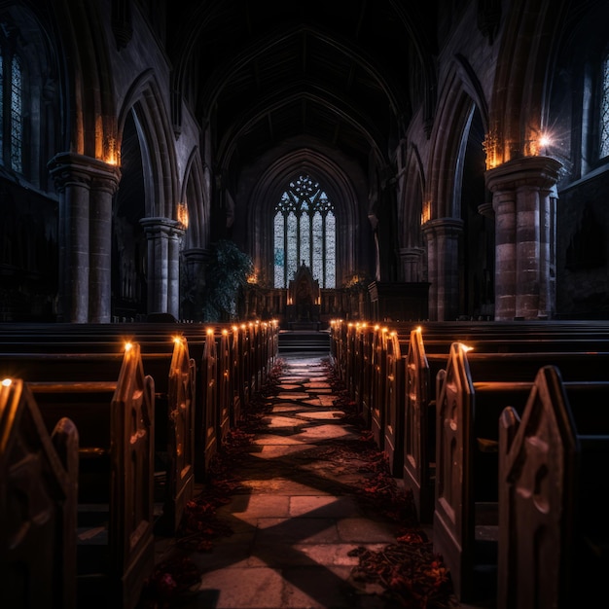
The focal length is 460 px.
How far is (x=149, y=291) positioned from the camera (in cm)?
1345

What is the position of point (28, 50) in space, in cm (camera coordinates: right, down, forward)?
(-813, -750, 1345)

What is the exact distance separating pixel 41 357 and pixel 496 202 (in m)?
8.64

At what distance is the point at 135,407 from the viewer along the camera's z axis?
1814 millimetres

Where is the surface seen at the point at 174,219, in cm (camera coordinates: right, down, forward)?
(-390, -256, 1370)

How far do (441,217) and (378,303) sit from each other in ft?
10.6

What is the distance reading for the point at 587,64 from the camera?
12.1m

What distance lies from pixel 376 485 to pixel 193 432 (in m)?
1.26

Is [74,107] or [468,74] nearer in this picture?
[74,107]

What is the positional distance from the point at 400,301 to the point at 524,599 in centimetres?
1164

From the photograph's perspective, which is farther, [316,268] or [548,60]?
[316,268]

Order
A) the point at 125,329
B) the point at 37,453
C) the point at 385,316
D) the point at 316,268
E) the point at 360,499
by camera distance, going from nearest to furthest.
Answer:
the point at 37,453 → the point at 360,499 → the point at 125,329 → the point at 385,316 → the point at 316,268

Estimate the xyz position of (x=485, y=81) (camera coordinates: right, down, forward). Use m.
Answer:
(3.84, -4.73, 9.66)

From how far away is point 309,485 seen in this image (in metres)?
3.08

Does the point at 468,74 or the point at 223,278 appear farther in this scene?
the point at 223,278

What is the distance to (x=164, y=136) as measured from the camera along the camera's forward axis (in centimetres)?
1290

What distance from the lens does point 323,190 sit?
84.3 feet

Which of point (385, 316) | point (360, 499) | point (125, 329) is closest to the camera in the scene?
point (360, 499)

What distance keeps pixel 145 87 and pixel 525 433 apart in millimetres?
12132

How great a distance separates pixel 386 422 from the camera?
3729 mm

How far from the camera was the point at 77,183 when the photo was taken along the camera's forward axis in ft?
27.3

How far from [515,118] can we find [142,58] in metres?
8.43

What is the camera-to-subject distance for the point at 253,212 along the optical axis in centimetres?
2467
